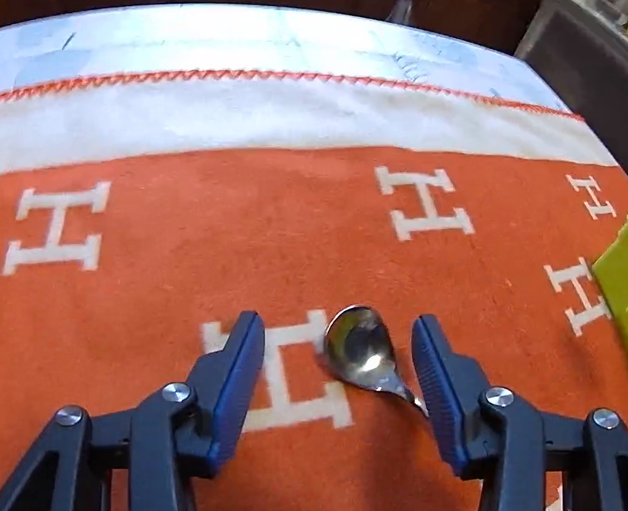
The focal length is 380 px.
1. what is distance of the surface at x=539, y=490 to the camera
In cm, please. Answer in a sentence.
From the lens, the surface at x=539, y=490 is about 4.8 cm away.
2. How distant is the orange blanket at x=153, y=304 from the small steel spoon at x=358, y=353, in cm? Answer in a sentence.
The Euclidean distance from the small steel spoon at x=358, y=353 to the orange blanket at x=153, y=304 measures 7.4 cm.
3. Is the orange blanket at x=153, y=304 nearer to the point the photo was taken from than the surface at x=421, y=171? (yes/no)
yes
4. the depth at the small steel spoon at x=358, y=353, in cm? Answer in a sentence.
From the viewpoint of this photo, the small steel spoon at x=358, y=353 is 12.6 cm away.
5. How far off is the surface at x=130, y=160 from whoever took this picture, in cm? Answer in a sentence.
Measured from the camera, the surface at x=130, y=160 is 15.7 cm away.
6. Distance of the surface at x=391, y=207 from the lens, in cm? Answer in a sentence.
Along the camera's viewing axis, the surface at x=391, y=207 is 17.5 cm out.
